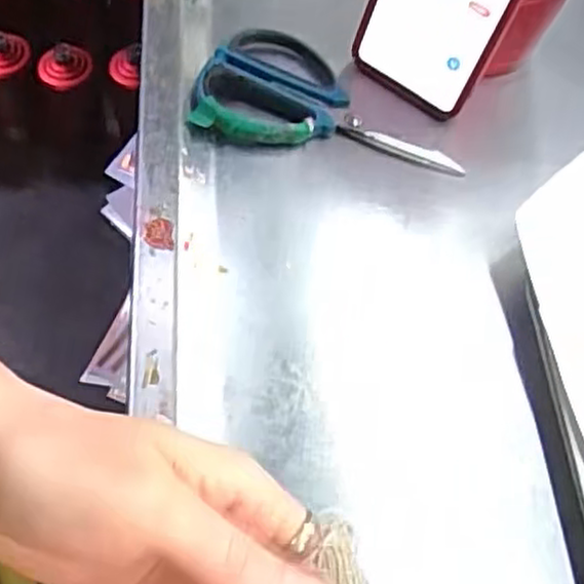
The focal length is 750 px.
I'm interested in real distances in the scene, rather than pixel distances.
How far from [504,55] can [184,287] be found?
0.853ft

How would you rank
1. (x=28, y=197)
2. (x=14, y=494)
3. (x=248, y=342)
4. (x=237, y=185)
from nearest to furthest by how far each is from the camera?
1. (x=14, y=494)
2. (x=248, y=342)
3. (x=237, y=185)
4. (x=28, y=197)

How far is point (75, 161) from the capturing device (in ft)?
3.71

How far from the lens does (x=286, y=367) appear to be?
0.38 metres

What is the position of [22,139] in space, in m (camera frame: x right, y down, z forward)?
(-0.414, -0.234, 1.119)

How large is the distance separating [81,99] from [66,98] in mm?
31

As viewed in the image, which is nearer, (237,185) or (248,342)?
(248,342)

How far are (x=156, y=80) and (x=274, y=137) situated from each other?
0.273 feet

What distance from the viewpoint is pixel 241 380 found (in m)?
0.37

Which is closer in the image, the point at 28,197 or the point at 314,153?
the point at 314,153

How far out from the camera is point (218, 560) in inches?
8.18

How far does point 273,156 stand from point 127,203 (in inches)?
12.75

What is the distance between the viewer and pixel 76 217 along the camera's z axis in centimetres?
111.2

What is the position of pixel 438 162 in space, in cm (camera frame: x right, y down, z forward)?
(8.9, -7.9, 46.5)

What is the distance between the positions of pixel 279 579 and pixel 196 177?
26.4cm

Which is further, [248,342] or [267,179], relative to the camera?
[267,179]

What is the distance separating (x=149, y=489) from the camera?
0.21 metres

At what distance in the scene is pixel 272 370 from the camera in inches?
14.79

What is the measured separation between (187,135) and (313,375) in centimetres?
16.1

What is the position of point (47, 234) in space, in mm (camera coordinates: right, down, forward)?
(-369, -87, 1104)

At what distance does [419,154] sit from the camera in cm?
46.1

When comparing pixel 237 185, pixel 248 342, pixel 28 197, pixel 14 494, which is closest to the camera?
pixel 14 494

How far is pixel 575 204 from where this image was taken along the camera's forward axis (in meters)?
0.41
